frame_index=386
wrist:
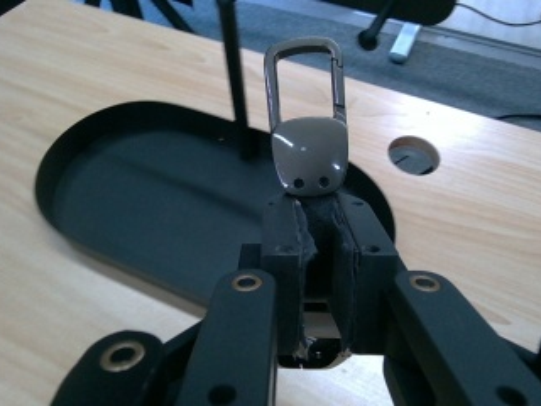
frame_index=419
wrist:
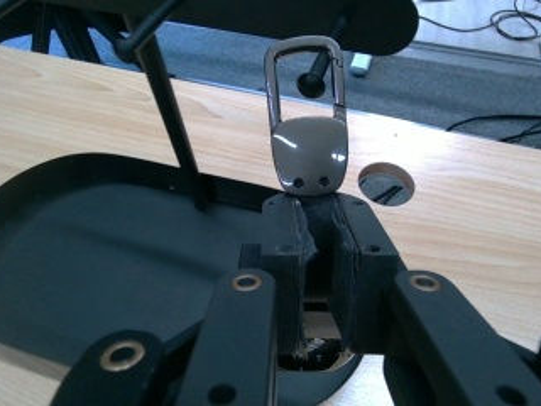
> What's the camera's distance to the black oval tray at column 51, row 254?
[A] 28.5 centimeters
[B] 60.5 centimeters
[A]
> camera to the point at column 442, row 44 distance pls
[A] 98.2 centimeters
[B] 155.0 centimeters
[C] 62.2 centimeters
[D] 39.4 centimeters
[B]
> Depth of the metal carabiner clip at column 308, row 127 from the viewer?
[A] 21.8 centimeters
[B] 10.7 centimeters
[B]
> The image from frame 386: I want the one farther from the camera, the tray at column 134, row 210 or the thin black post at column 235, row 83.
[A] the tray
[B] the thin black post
[A]
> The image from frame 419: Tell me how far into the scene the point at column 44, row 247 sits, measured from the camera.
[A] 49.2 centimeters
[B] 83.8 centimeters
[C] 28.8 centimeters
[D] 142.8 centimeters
[C]
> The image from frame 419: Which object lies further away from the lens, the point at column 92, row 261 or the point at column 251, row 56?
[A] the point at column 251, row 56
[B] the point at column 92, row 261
[A]
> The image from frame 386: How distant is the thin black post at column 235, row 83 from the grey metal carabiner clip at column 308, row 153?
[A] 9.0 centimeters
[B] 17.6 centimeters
[B]
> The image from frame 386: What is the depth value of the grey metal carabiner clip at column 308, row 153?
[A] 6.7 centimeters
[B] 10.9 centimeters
[B]
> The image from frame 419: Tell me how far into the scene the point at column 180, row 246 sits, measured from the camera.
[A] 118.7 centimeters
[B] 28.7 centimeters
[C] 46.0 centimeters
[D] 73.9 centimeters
[B]
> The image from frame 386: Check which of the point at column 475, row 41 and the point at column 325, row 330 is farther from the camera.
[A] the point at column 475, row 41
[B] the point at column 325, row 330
[A]
